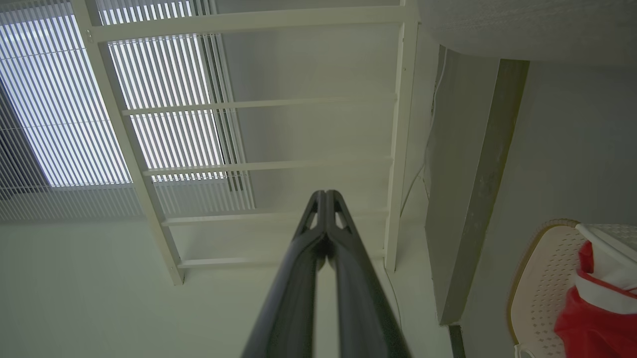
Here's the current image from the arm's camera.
The image puts point column 535, row 141 at a depth of 51.7 centimeters.
Comparing how far point column 259, row 252 and point column 474, row 325 are from the camera, the nearer is point column 474, row 325.
distance from point column 474, row 325 to point column 535, row 141 is roughly 62.8 centimeters
